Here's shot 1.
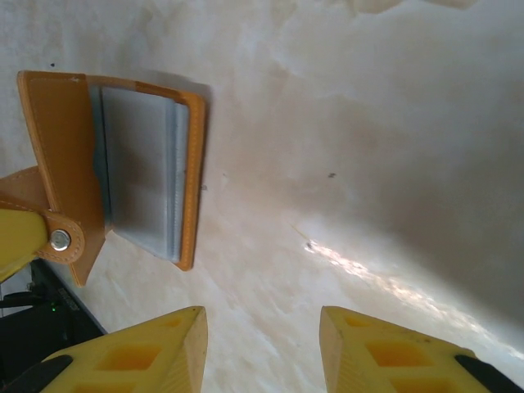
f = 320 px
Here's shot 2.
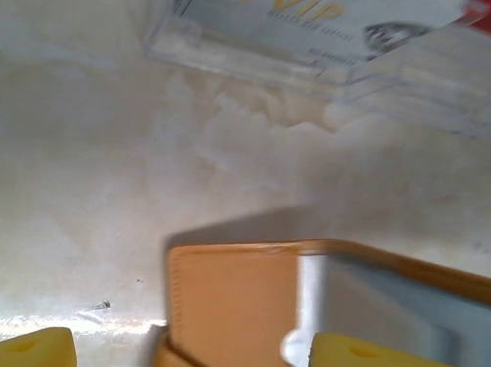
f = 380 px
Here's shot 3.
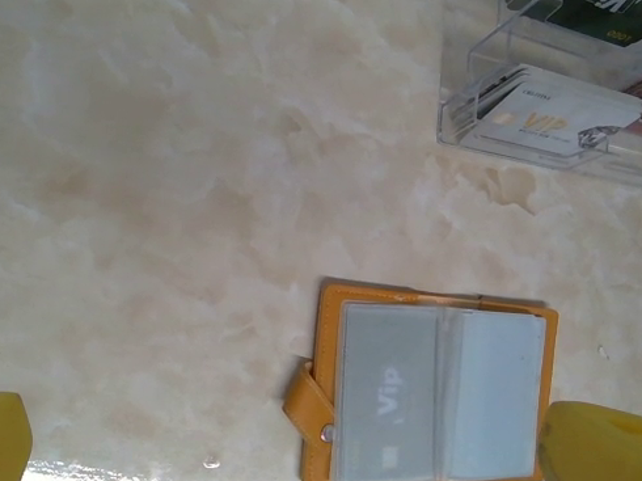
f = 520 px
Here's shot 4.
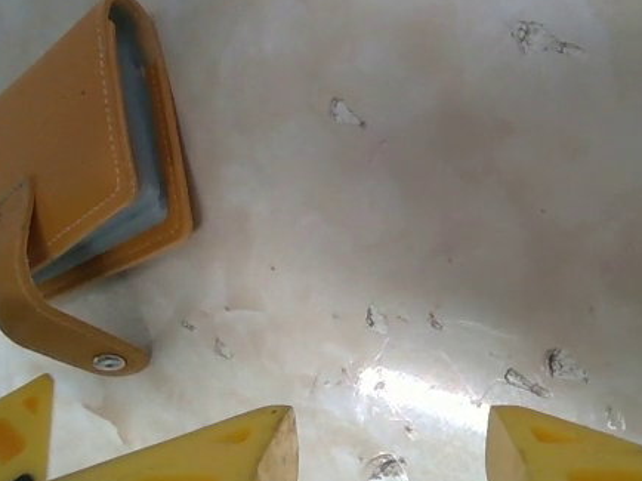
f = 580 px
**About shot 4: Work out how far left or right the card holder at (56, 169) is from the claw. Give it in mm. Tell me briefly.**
My estimate is 97 mm left.

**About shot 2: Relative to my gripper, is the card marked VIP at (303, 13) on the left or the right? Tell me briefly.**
From what I can see, right.

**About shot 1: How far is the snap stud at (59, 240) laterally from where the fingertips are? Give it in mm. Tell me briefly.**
Just about 94 mm left.

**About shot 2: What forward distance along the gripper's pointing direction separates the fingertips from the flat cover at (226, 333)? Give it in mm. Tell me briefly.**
That'd be 65 mm.

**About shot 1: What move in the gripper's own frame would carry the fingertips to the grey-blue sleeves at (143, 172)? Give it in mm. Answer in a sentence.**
The fingertips need to go 66 mm left, 8 mm up and 100 mm forward.

